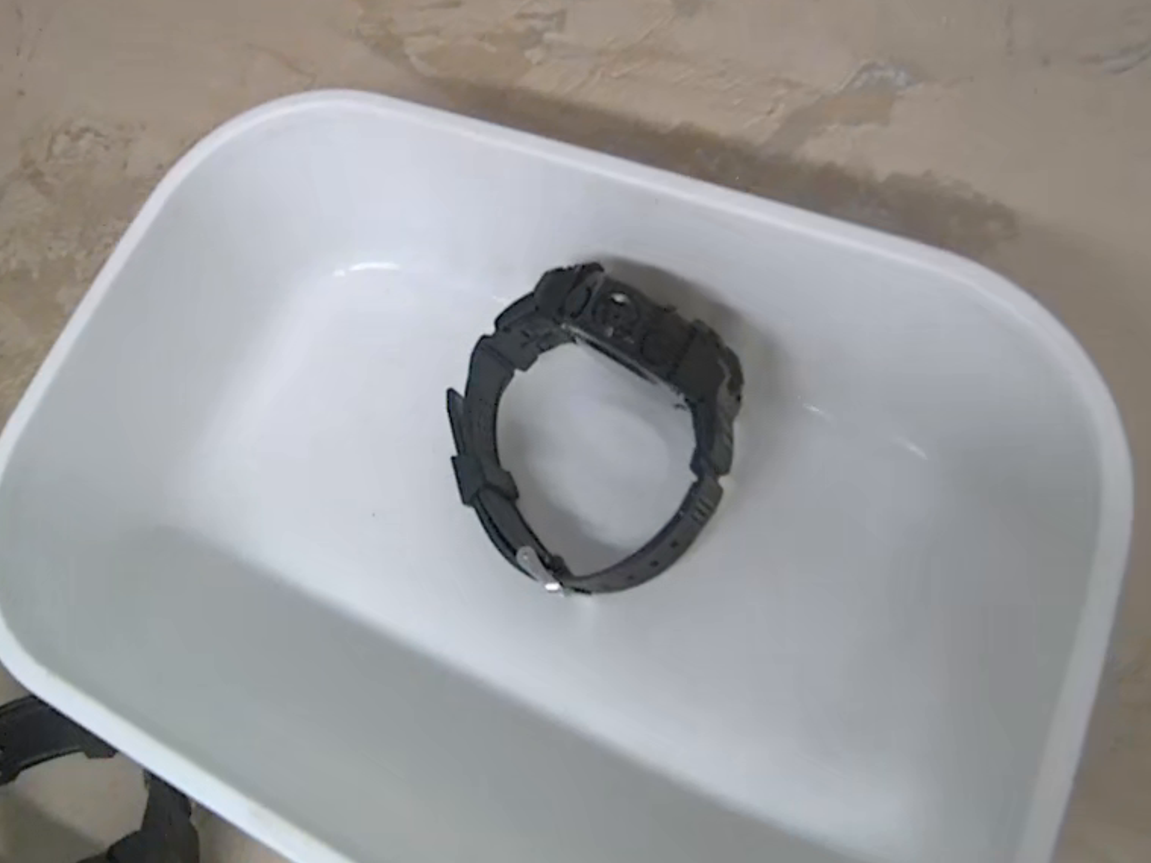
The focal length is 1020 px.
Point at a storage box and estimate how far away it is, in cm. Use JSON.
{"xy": [59, 463], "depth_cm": 27.8}
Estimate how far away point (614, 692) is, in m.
0.268
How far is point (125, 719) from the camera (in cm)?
22.2
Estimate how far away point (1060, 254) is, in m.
0.292
